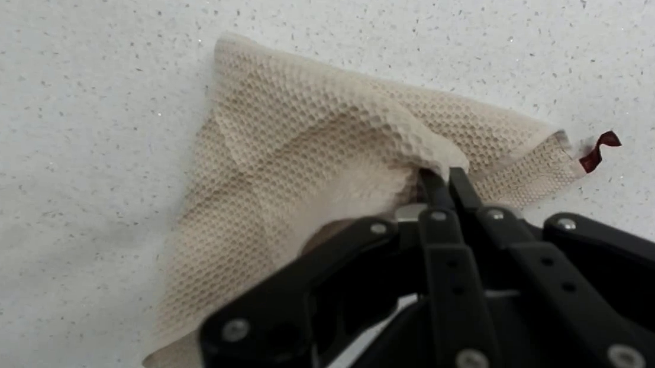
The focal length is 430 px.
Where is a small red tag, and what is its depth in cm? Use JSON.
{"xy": [590, 161], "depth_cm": 31.3}
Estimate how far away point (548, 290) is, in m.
0.087
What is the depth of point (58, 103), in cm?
27.7
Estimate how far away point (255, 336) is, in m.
0.082
